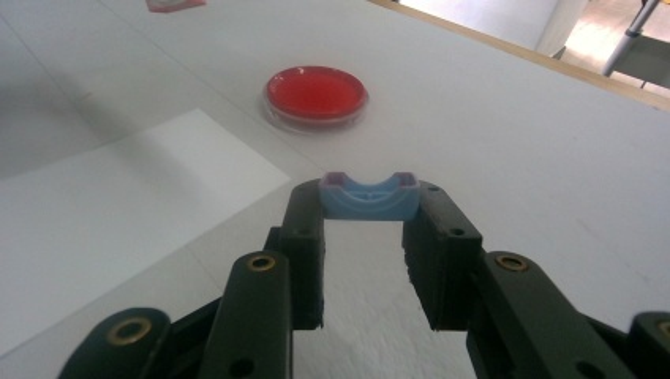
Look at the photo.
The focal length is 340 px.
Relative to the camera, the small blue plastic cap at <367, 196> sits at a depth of 3.2in.
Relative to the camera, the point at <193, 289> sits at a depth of 6.0in.
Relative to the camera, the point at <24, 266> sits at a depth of 6.1in.
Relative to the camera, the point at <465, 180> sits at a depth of 8.7in.
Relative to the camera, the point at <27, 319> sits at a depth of 5.4in.
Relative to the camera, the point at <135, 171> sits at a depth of 8.0in.
